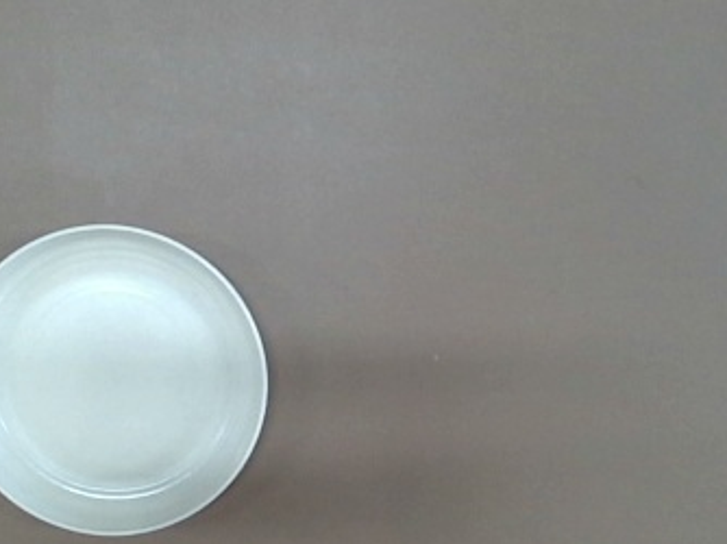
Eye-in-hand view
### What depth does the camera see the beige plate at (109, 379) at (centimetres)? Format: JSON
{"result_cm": 52.4}

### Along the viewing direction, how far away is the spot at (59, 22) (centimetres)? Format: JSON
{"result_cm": 50.9}

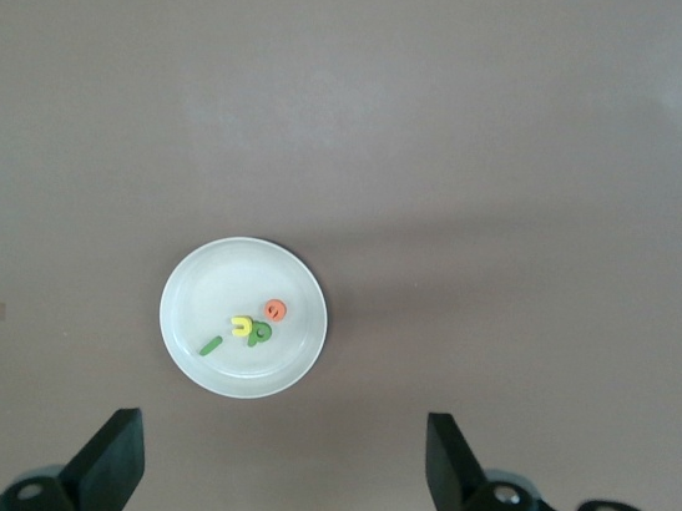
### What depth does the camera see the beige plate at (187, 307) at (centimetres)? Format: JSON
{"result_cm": 58.2}

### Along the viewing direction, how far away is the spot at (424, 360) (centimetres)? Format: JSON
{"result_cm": 60.6}

